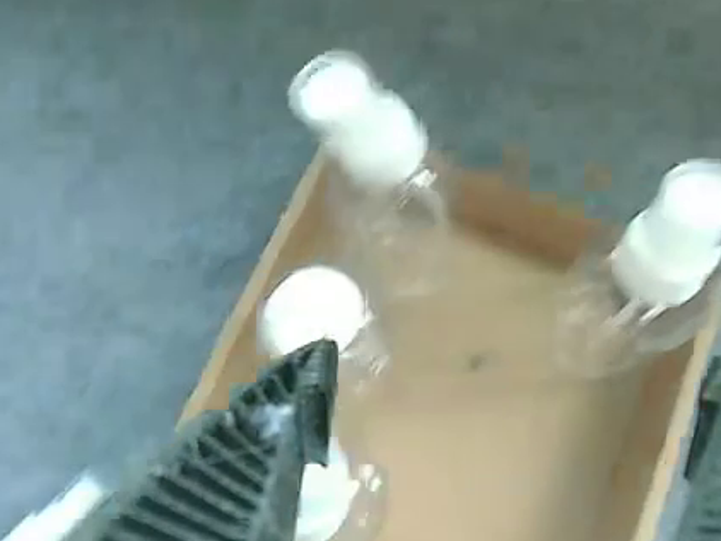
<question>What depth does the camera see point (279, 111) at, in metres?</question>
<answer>0.341 metres</answer>
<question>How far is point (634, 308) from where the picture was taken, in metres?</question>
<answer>0.220 metres</answer>
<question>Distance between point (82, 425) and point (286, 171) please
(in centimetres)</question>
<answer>12.8 centimetres</answer>
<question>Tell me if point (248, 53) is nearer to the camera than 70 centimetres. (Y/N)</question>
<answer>Y</answer>
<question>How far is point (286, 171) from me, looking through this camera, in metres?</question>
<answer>0.332 metres</answer>
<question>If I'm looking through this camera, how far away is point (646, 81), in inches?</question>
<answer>13.0 inches</answer>
